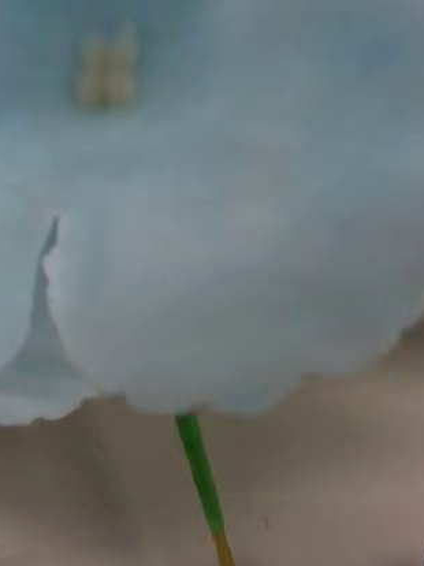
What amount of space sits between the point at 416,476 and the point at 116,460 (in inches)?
2.99

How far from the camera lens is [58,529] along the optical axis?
123 mm

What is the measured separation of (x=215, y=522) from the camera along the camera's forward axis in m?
0.129

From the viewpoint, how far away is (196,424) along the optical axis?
5.20 inches

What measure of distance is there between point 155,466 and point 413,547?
68 mm

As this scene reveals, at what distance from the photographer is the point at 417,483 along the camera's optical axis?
0.453 feet

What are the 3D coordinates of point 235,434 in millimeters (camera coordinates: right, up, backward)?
(6, -38, -133)

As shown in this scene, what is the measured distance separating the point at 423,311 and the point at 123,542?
0.096 metres

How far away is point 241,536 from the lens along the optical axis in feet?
0.423

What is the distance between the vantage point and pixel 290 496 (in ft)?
0.435

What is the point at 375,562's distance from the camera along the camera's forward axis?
133 mm

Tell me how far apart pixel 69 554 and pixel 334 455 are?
0.068 metres

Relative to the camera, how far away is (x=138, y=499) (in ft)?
0.417

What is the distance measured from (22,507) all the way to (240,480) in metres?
0.052

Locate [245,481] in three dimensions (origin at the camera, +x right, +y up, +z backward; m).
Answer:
(0.008, -0.049, -0.131)

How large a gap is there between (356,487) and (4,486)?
8.6cm

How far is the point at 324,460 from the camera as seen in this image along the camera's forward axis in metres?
0.135

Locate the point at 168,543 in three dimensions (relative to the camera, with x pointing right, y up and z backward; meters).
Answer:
(-0.010, -0.062, -0.126)
